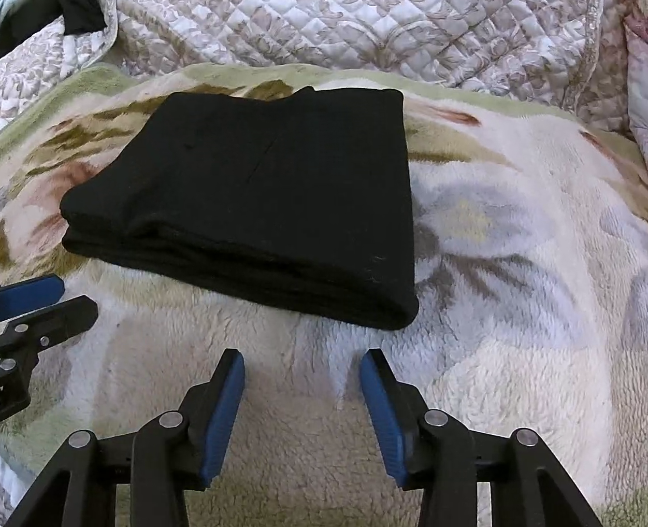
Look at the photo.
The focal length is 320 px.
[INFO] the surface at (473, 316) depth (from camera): 13.3 cm
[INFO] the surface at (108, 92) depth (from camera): 36.6 cm
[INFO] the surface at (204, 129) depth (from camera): 20.0 cm
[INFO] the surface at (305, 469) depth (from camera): 9.5 cm
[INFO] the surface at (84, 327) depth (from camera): 12.5 cm
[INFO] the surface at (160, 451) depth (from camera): 5.8 cm
